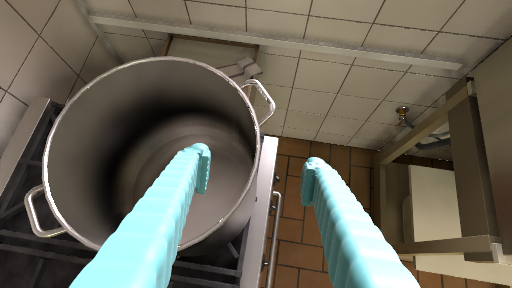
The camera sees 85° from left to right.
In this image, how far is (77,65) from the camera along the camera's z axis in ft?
3.31

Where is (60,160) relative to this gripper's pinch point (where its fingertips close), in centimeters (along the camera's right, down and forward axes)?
(-30.2, -0.6, 12.9)

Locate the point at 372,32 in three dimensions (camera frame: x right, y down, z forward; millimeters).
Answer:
(374, -358, 894)

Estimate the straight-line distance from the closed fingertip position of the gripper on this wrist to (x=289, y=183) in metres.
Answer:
1.35

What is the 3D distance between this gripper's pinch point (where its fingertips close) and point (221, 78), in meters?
0.22

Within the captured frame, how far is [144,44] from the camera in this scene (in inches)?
44.45

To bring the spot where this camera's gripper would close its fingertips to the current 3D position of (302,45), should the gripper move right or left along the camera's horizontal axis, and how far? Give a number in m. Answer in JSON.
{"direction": "right", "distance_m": 0.161}

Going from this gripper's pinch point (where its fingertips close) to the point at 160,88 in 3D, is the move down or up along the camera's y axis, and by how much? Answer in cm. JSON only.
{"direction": "up", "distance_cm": 14.0}

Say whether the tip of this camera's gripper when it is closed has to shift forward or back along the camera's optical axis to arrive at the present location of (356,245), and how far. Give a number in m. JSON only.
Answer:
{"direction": "back", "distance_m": 0.181}

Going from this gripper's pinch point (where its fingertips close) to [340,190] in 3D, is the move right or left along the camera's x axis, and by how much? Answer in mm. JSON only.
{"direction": "right", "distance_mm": 64}

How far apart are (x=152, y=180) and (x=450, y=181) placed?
130.4 cm

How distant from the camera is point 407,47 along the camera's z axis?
928mm

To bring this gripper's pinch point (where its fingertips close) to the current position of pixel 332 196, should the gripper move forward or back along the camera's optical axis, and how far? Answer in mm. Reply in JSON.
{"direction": "back", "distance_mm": 108}

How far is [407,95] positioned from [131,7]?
111.4cm

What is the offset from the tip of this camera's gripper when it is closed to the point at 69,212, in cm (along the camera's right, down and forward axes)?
(-26.8, 6.7, 9.9)

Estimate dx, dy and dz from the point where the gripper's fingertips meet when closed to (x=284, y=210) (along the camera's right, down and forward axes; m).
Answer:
(0.160, 0.342, 1.262)

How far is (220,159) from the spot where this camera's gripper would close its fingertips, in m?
0.43

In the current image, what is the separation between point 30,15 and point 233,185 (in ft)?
2.50

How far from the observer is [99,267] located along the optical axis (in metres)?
0.08

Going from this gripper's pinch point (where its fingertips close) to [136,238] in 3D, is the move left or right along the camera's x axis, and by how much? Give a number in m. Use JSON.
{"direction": "left", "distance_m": 0.044}
